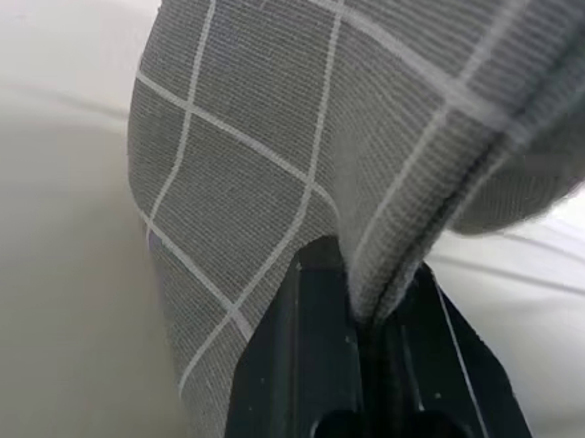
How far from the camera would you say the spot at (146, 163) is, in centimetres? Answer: 15 cm
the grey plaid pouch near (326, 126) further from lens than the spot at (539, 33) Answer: yes
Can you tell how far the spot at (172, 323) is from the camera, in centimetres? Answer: 13 cm
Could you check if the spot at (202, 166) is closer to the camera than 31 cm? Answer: yes
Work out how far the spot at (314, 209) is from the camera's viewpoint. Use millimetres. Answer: 100 mm
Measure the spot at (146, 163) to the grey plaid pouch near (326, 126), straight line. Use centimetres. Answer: 7 cm
